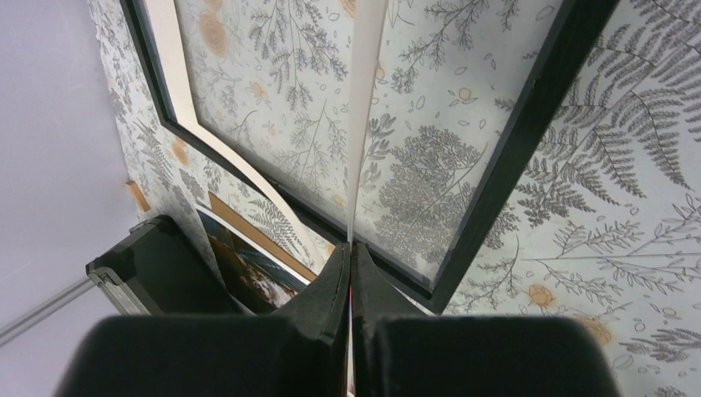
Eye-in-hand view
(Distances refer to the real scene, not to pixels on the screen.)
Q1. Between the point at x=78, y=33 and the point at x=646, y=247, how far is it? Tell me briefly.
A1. Roughly 66.7 cm.

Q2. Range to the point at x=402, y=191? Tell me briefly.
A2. Looks like 29.8 cm.

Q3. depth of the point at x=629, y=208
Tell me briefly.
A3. That's 19.5 cm.

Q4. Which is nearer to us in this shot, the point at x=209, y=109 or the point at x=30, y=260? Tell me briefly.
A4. The point at x=209, y=109 is closer.

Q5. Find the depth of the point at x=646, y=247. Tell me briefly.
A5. Roughly 20.1 cm.

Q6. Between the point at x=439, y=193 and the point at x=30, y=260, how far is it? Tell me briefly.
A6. That's roughly 89.3 cm.

